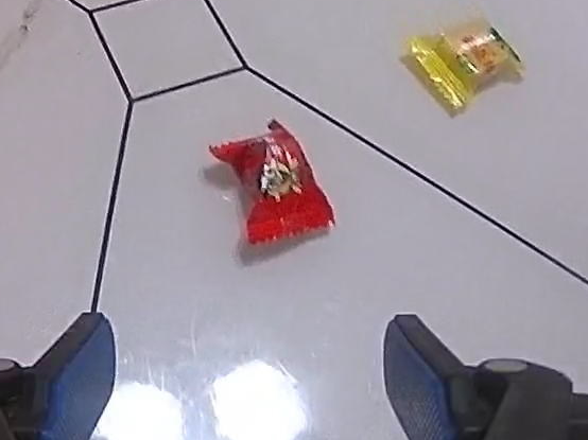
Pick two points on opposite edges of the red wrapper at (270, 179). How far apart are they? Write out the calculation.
Physical size ≈ 3.4 cm
Edge pixels: (253, 137), (294, 236)
Size in the image = √((294 − 253)² + (236 − 137)²) = 107 px
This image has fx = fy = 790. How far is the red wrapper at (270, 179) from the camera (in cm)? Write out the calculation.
Depth = focal length × physical size ÷ size in the image = 790 × 3.4 ÷ 107 = 25.1 cm
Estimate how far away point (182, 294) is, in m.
0.24
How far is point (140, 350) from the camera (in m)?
0.22
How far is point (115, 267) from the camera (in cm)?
23.8
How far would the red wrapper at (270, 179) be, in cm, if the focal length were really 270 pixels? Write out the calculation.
Depth = focal length × physical size ÷ size in the image = 270 × 3.4 ÷ 107 = 8.6 cm
